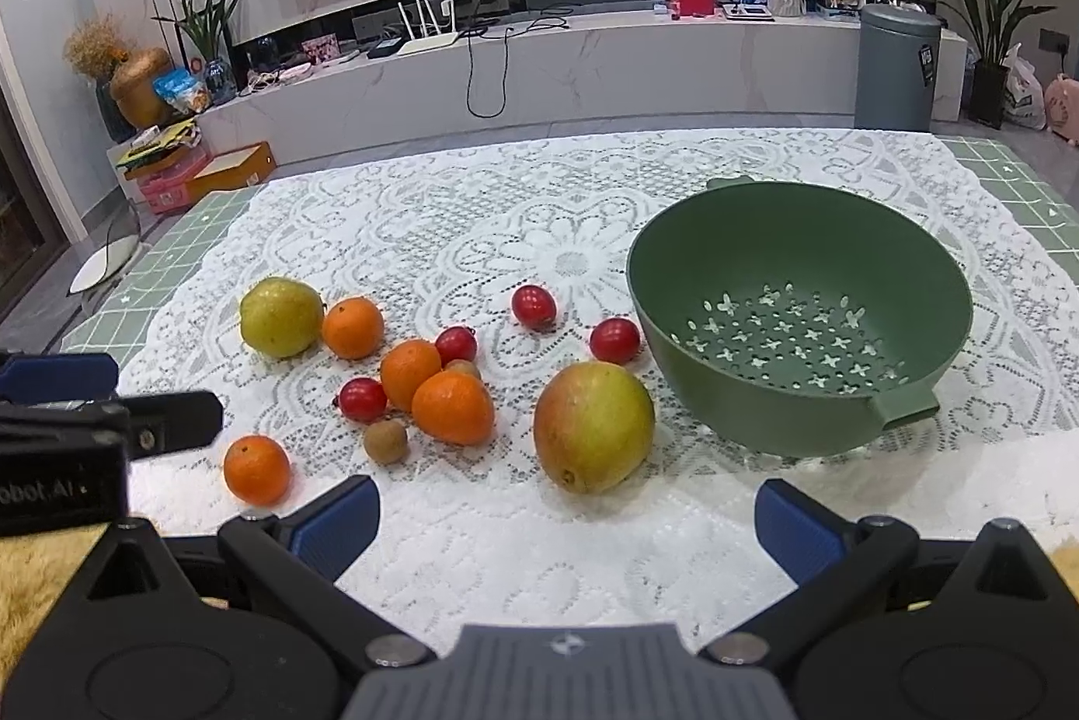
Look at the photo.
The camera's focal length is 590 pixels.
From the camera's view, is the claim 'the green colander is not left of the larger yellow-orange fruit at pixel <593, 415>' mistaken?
No.

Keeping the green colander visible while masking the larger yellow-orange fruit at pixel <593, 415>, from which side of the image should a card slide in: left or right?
Left.

